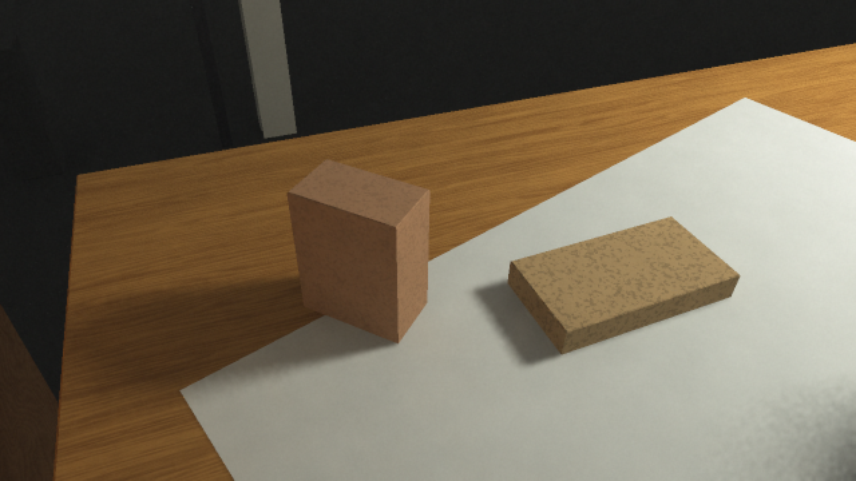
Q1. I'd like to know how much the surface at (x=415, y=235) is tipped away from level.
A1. 90°

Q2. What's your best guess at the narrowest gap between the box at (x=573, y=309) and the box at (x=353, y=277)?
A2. 66 mm

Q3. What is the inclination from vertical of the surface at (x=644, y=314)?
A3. 1°

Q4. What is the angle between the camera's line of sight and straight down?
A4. 50°

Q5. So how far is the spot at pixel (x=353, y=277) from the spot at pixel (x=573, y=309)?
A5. 152 mm

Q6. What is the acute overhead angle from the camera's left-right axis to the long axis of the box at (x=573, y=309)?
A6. 23°

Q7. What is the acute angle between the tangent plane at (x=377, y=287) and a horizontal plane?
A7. 90°

